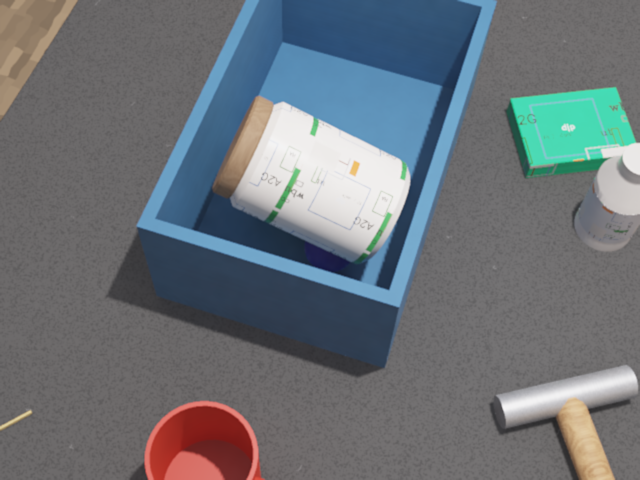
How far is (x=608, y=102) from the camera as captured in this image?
89.1cm

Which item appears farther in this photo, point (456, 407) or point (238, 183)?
point (456, 407)

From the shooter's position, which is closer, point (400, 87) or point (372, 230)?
point (372, 230)

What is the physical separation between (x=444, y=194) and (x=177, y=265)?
26.0cm

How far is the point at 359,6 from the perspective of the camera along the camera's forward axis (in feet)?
2.826

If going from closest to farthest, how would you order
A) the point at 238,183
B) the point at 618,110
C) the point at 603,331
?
the point at 238,183
the point at 603,331
the point at 618,110

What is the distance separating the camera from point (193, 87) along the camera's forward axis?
3.000ft

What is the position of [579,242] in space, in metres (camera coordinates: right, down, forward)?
(0.227, 0.002, 0.845)

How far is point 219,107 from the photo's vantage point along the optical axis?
78.9 centimetres

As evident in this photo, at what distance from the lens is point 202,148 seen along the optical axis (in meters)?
0.776

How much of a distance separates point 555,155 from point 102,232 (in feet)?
1.332

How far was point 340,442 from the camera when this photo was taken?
755mm

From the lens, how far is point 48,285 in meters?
0.812

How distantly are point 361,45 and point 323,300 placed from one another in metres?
0.302

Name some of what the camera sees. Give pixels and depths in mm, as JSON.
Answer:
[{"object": "box", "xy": [568, 131], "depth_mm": 875}]

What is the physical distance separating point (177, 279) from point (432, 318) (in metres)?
0.214

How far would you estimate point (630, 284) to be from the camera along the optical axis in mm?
827

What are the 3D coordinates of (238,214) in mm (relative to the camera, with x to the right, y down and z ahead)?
(-72, -22, 846)
